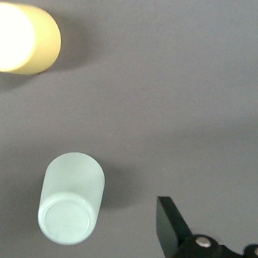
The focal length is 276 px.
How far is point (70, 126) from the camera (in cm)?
33.1
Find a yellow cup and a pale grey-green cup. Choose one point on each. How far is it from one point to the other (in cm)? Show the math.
Yellow cup: at (12, 37), depth ≈ 22.7 cm
Pale grey-green cup: at (70, 197), depth ≈ 24.7 cm
Gap across the image ≈ 14.6 cm
Depth gap = 24.7 - 22.7 = 2.0 cm
Total distance = sqrt(gap across the image^2 + depth gap^2) = sqrt(14.6^2 + 2.0^2) = 14.7 cm
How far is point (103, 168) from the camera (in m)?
0.340
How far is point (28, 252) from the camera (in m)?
0.367
